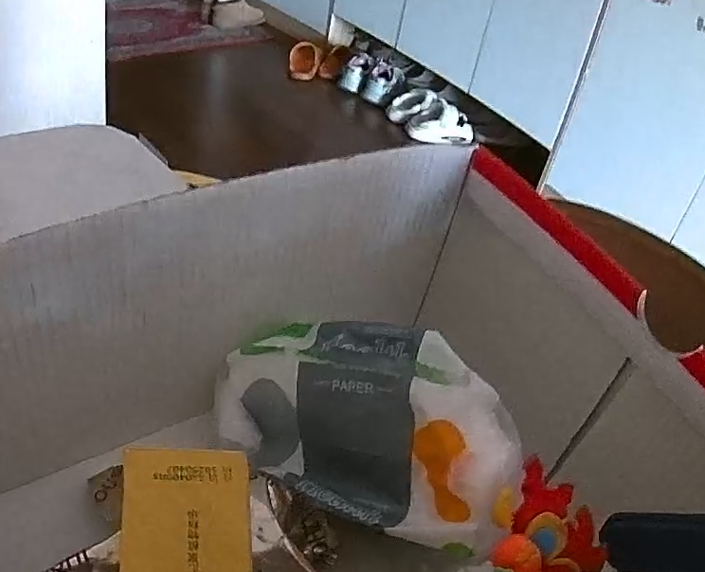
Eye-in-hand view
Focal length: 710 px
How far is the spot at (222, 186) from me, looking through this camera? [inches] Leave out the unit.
8.8
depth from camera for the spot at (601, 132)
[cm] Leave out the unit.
179.1
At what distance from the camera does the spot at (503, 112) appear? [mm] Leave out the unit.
2028
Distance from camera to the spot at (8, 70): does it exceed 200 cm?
no
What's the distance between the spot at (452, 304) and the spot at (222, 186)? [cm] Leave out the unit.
13.9
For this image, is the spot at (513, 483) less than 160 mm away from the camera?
no
